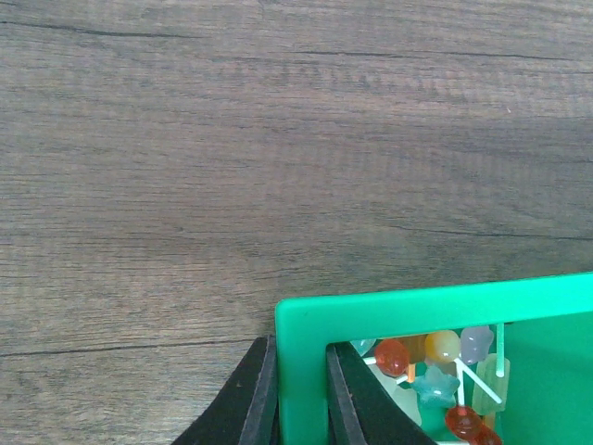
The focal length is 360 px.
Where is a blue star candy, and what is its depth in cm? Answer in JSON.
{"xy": [435, 387], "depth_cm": 16.1}
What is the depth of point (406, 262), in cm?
16.9
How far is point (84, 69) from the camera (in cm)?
15.3
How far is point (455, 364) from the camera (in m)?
0.16
